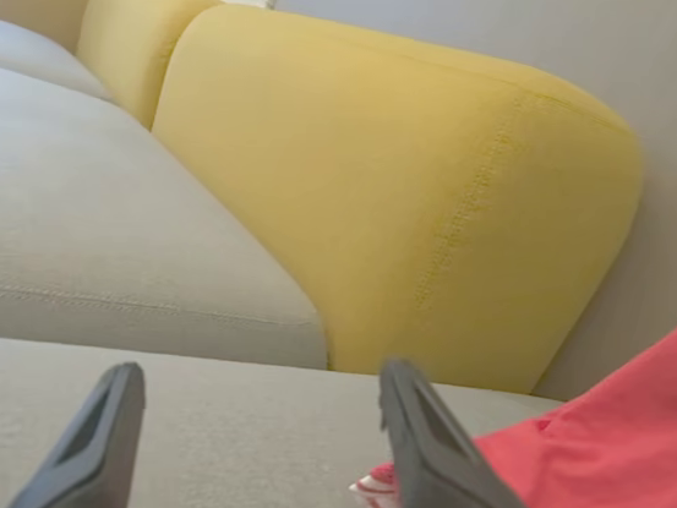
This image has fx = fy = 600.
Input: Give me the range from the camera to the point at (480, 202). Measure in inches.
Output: 26.6 in
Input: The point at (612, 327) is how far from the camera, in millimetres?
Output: 830 mm
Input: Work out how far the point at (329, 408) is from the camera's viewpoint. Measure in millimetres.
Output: 424 mm
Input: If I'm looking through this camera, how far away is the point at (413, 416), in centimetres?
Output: 8.9 cm
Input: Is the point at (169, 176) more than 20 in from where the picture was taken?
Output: yes
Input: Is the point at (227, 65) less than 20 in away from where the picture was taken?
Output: no
